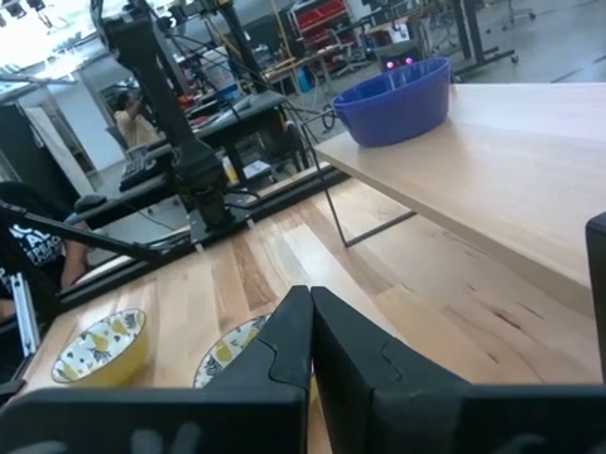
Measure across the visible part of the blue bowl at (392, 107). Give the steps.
Physical span ≈ 10.2 cm
Opposite edges: (343, 124), (449, 87)
Span in the image = √((449 - 343)² + (124 - 87)²) = 112 px
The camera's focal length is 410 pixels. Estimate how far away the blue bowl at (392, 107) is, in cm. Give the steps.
Distance = focal length · physical span / span in the image = 410 · 10.2 / 112 = 37.3 cm
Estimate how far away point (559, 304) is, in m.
0.34
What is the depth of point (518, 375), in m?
0.30
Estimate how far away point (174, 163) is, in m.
0.73
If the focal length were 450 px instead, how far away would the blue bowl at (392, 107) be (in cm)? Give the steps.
Distance = focal length · physical span / span in the image = 450 · 10.2 / 112 = 41.0 cm
